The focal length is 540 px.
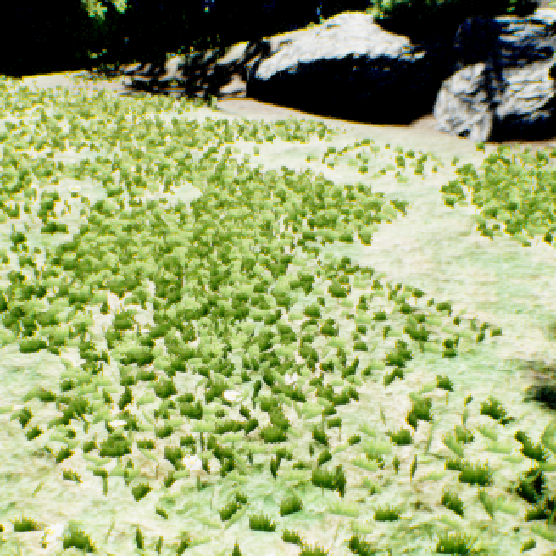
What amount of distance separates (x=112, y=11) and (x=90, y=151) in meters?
34.0

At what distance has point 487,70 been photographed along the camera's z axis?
27.7 feet

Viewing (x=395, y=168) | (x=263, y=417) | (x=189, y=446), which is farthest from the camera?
(x=395, y=168)

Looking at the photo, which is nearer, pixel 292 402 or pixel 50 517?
pixel 50 517

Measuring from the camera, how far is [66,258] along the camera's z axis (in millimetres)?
4051

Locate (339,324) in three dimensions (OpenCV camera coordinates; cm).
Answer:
(37, 31, 334)

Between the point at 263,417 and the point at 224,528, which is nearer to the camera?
the point at 224,528

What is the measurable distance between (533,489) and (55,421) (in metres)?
2.07

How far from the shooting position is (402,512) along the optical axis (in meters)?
2.02

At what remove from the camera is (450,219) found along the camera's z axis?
16.8 feet

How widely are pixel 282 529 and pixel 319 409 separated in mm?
733

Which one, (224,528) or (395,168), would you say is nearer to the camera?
(224,528)

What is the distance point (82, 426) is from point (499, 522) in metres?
1.83

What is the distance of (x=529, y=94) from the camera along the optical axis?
8.07 meters

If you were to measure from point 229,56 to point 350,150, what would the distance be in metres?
7.72

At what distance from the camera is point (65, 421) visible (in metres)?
2.40

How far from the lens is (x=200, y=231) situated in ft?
14.8

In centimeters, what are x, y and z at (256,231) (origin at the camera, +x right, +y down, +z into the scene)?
(-19, -35, 466)

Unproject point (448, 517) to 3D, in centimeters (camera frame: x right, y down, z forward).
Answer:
(64, 90, 194)

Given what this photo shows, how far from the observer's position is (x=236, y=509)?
1.97 metres

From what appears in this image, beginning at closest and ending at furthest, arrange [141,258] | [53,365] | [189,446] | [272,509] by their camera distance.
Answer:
[272,509], [189,446], [53,365], [141,258]

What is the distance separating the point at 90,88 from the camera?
12175 mm

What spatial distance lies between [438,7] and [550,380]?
8365 mm
